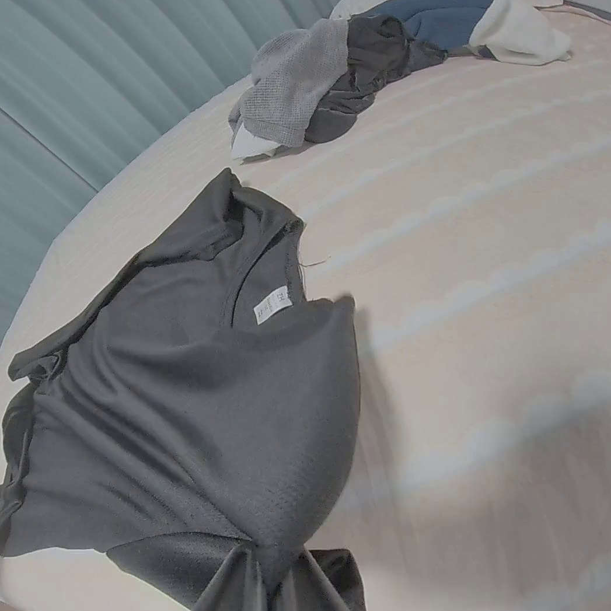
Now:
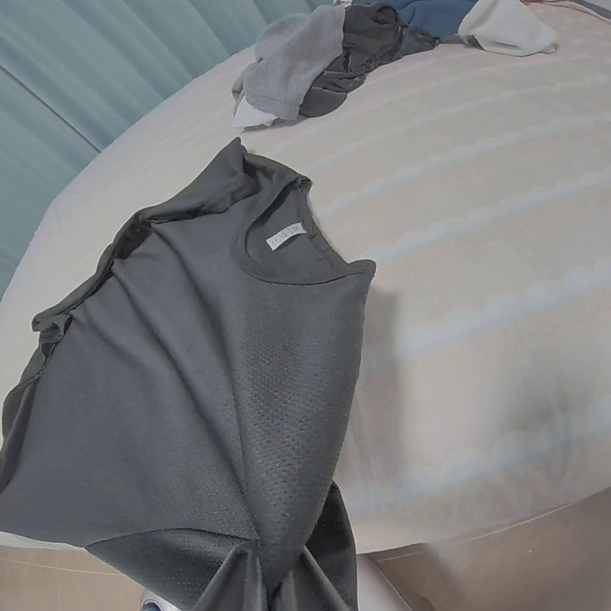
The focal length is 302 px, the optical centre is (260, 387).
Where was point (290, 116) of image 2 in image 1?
[295, 142]
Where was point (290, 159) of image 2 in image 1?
[291, 195]
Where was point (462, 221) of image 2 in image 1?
[525, 268]
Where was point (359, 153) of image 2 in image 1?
[381, 181]
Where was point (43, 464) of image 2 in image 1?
[33, 546]
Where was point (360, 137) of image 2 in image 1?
[380, 163]
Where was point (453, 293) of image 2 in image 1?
[528, 373]
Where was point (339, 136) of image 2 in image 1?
[353, 162]
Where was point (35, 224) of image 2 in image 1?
[38, 263]
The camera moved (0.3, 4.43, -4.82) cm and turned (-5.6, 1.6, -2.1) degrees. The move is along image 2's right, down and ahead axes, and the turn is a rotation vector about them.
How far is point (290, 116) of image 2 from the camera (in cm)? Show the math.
Match in image 1: (295, 142)
Lens distortion: too large to triangulate
Estimated depth: about 30.0 cm
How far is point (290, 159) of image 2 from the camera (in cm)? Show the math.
Match in image 1: (291, 195)
Lens distortion: too large to triangulate
Estimated depth: about 28.9 cm
